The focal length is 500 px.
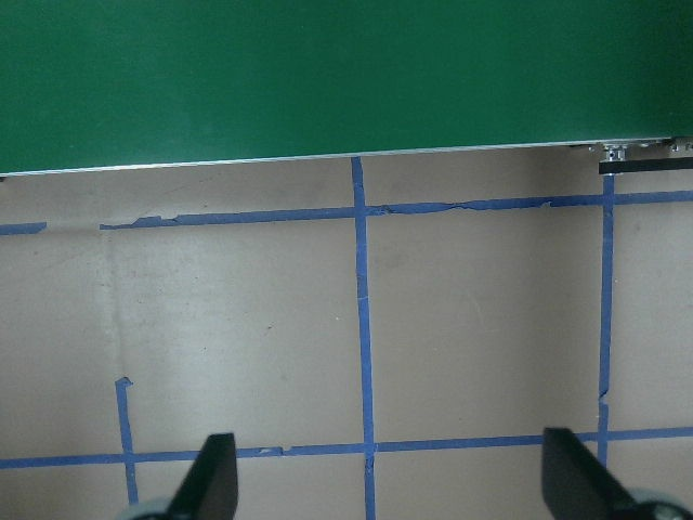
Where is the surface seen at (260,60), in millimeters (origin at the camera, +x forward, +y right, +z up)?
(396, -72, 158)

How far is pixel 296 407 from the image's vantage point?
0.54m

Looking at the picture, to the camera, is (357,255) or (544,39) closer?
(544,39)

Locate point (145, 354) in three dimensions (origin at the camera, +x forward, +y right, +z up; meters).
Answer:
(0.529, -0.217, -0.101)

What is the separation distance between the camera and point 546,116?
40.4 centimetres

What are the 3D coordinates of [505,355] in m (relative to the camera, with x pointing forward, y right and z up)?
(0.530, 0.163, -0.102)

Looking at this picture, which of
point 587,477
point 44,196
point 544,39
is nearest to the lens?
point 587,477

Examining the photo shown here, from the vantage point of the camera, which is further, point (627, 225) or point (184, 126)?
point (627, 225)

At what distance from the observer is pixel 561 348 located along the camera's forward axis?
52.9 cm

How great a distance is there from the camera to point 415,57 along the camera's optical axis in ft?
1.30

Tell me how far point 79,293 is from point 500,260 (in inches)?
17.24

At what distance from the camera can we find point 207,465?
0.12 metres

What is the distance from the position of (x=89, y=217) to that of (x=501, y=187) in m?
0.42

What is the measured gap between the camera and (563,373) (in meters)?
0.53

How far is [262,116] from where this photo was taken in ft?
1.32

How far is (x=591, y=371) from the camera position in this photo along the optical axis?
0.53 metres

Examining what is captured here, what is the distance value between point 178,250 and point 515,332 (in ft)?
1.19

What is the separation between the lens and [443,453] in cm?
54.4

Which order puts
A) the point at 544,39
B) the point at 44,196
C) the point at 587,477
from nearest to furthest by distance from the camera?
the point at 587,477 → the point at 544,39 → the point at 44,196

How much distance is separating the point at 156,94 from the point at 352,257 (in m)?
0.23

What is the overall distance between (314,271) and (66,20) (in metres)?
0.30

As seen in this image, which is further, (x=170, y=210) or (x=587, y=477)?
(x=170, y=210)

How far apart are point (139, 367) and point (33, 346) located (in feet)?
0.37
